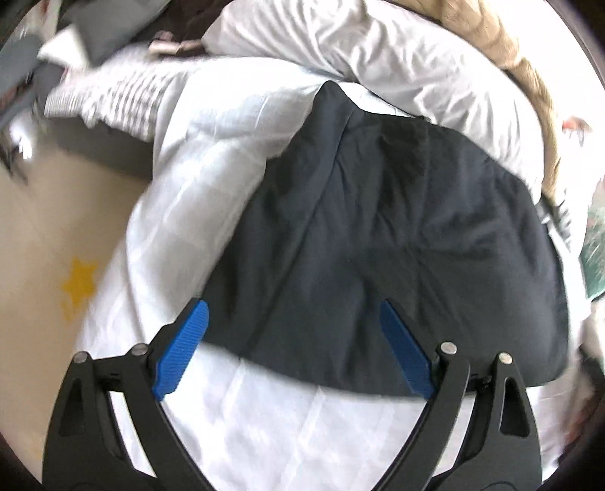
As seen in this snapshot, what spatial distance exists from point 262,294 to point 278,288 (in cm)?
1.3

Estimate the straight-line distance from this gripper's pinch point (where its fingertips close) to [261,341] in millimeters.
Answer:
51

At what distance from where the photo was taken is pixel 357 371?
0.506ft

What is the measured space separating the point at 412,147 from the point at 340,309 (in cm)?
23.9

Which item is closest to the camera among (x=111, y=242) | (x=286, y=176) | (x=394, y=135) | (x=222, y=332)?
(x=222, y=332)

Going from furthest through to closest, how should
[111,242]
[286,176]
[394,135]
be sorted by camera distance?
[111,242]
[394,135]
[286,176]

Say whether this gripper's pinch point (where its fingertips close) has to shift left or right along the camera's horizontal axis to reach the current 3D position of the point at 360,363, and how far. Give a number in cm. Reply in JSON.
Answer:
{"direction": "right", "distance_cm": 5.1}

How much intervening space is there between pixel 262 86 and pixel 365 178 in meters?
0.244

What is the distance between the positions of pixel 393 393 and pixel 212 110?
1.429ft

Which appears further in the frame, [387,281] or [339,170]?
[339,170]

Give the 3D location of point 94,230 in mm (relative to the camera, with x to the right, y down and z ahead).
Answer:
(-665, -40, 561)

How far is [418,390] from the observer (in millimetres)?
63

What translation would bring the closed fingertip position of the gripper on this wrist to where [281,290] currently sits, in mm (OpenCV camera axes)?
(-10, 1, 43)

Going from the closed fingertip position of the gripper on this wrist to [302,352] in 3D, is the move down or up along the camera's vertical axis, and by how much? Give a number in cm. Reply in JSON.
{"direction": "down", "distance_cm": 4.6}

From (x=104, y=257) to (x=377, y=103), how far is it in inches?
32.24

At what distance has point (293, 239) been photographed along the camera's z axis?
194 mm

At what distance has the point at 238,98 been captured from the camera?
315 mm

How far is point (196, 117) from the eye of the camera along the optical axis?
324 millimetres

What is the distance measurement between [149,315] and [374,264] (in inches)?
8.14

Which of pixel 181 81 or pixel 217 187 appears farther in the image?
pixel 181 81

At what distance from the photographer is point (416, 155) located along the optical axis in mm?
264

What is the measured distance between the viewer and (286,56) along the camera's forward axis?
360mm

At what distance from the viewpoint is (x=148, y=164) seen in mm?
554

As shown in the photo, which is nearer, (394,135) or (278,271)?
(278,271)

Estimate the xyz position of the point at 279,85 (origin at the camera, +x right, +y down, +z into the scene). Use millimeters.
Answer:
(-27, -264, 329)

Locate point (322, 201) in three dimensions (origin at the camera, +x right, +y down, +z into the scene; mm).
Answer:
(27, -39, 220)

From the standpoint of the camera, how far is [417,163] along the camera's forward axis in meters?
0.258
